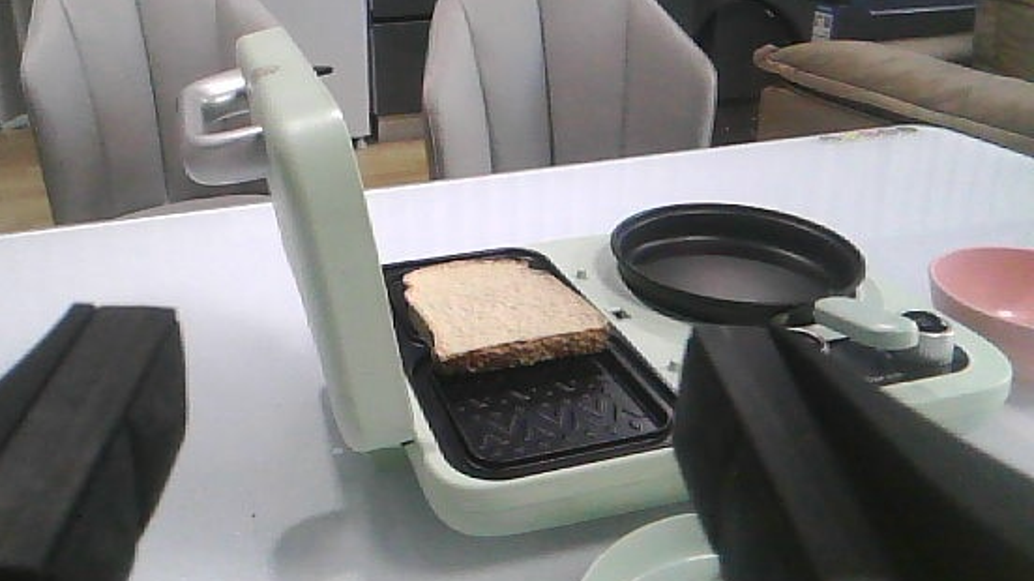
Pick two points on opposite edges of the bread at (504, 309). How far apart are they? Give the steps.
True size ≈ 10.6 cm
Edges: (415, 323), (583, 298)
Size in pixels = √((583 - 415)² + (323 - 298)²) = 170 px
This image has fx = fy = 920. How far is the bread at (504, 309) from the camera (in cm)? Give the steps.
Distance = focal length · true size / size in pixels = 920 · 10.6 / 170 = 57.4 cm
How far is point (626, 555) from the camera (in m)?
0.441
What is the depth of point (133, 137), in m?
1.712
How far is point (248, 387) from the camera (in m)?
0.620
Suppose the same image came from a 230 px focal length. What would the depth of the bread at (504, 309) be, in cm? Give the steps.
Distance = focal length · true size / size in pixels = 230 · 10.6 / 170 = 14.3 cm
